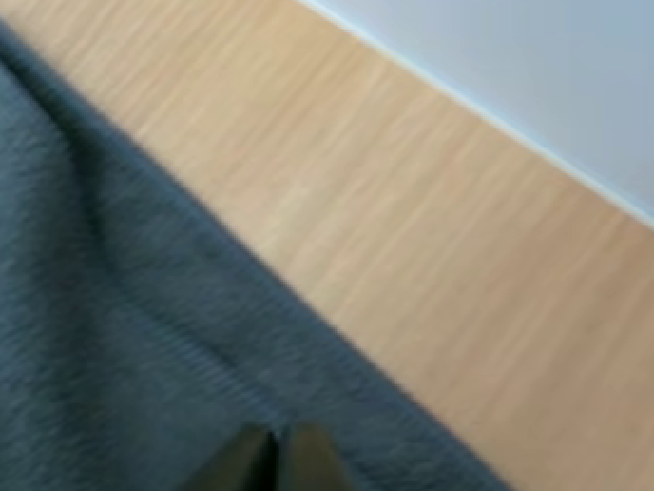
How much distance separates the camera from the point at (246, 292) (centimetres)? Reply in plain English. The distance from the camera to the point at (246, 292) is 17.5 centimetres.
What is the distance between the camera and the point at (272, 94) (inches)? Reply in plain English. The camera sees the point at (272, 94) at a depth of 7.7 inches.
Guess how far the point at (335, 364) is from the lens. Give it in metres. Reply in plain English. The point at (335, 364) appears at a camera distance of 0.167 metres.
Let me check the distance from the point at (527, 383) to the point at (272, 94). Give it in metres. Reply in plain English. The segment joining the point at (527, 383) and the point at (272, 94) has a length of 0.097 metres.
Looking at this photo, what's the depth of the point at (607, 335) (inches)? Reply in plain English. The estimated depth of the point at (607, 335) from the camera is 6.5 inches.
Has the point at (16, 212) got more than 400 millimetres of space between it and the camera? No.
